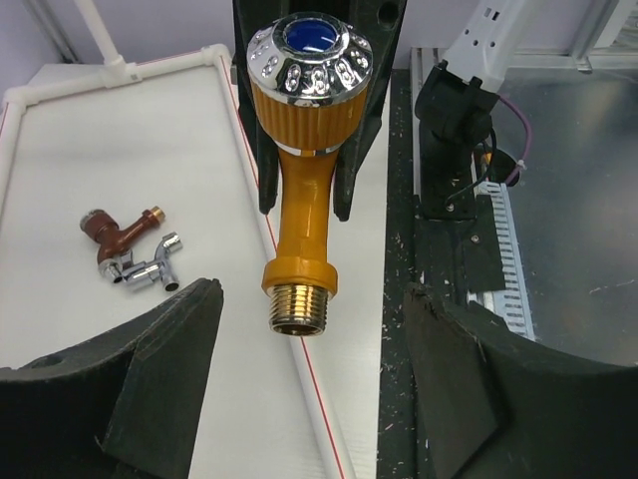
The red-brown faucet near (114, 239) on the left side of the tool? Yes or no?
Yes
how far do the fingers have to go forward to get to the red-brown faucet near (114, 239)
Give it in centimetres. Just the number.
24.5
